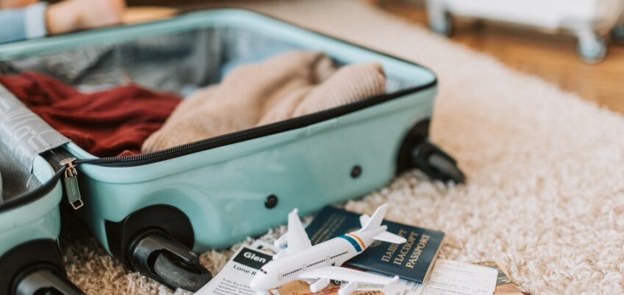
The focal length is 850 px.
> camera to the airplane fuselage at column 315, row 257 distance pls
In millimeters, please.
Roughly 720 mm.
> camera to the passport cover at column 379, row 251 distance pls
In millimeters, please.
Roughly 773 mm.
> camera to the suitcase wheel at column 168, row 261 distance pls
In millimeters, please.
Roughly 727 mm.
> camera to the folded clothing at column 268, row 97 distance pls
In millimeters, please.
Roughly 949 mm.
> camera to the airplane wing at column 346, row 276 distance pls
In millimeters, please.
Roughly 712 mm.
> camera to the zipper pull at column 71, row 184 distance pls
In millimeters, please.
Roughly 713 mm.
